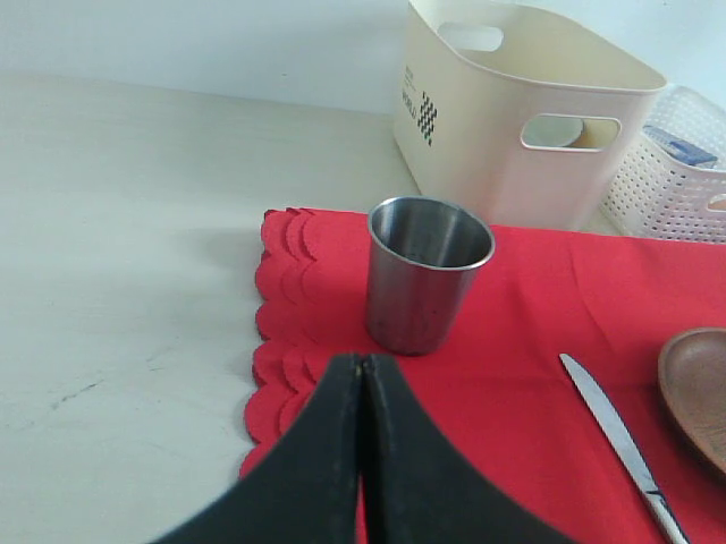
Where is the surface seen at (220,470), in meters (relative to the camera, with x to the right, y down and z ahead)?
(-0.071, 0.113, 0.284)

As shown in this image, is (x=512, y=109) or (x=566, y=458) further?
(x=512, y=109)

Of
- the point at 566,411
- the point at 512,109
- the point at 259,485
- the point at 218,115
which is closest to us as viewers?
the point at 259,485

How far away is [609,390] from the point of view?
359mm

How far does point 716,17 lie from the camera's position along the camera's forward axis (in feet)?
2.03

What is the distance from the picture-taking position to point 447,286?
12.16 inches

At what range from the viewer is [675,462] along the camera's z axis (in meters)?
0.32

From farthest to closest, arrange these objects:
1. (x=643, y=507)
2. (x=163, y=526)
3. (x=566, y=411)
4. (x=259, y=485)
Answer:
(x=566, y=411), (x=643, y=507), (x=163, y=526), (x=259, y=485)

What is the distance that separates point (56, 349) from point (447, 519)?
0.33 meters

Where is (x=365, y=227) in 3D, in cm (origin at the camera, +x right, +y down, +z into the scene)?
(0.4, -1.5, 43.4)

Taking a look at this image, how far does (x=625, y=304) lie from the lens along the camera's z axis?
425mm

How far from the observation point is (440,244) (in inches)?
14.20

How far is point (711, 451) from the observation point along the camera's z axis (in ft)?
1.03

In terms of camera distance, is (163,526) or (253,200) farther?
(253,200)

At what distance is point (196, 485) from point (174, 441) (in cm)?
2.8

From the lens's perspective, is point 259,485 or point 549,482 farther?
point 549,482

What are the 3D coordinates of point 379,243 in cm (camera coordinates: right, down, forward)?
(1.0, -0.2, 31.1)

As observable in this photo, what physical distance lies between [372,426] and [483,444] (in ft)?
0.81

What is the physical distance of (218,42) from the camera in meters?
0.61

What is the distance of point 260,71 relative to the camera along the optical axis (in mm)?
629

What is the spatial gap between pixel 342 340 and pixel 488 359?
0.317 ft

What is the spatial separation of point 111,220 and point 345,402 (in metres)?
0.39
